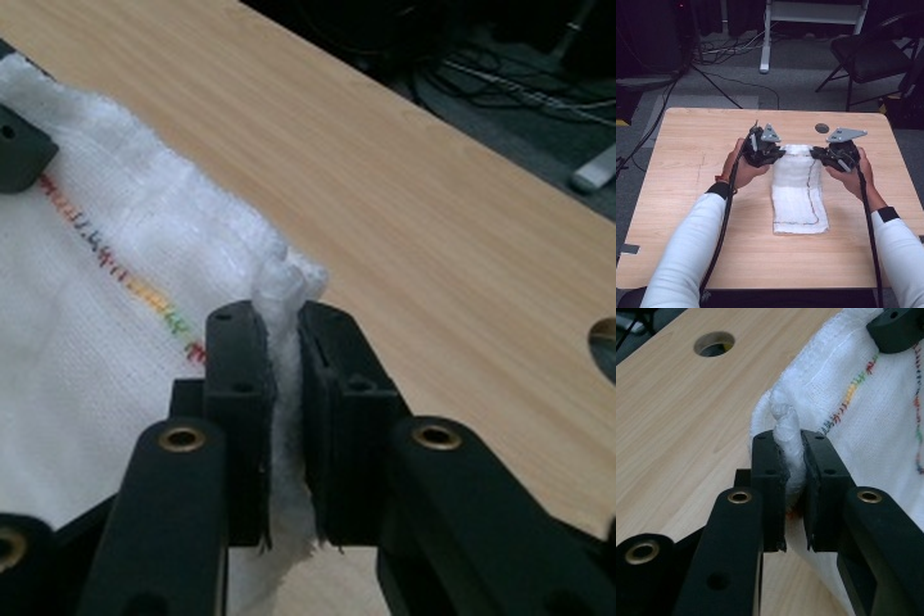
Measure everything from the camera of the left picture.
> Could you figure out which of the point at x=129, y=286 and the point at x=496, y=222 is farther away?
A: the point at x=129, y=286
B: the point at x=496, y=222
B
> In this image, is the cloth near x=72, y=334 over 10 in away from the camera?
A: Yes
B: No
B
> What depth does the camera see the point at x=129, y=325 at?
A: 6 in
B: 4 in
B
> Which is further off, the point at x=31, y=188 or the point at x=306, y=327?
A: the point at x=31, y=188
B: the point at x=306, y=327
A
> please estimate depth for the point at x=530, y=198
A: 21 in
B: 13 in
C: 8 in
B
